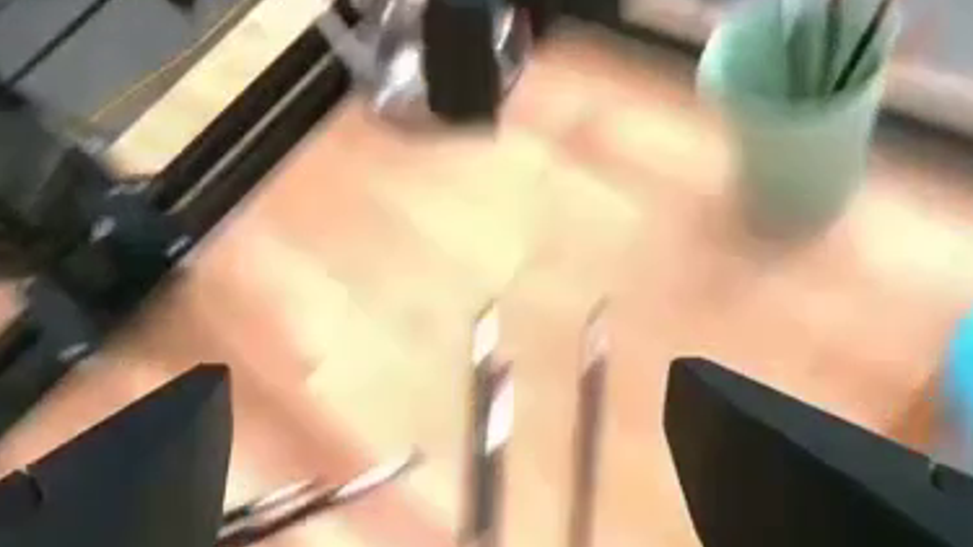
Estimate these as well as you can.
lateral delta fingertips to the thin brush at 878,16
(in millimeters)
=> Looks like 216mm right.
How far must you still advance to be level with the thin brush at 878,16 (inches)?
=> About 12.0in, forward only.
